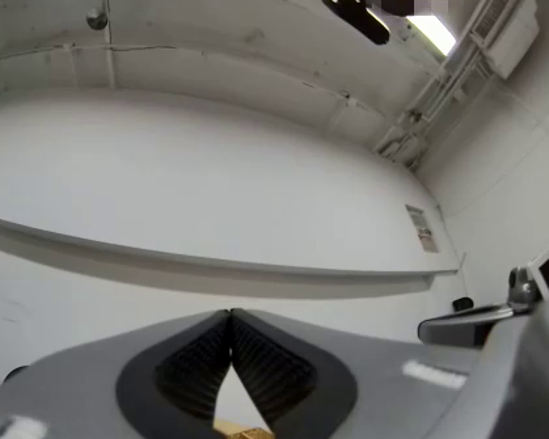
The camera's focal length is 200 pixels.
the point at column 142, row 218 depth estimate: 845 mm
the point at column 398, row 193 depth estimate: 2170 mm
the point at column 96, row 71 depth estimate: 1076 mm
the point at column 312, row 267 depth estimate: 1141 mm
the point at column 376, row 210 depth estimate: 1753 mm
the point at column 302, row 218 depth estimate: 1304 mm
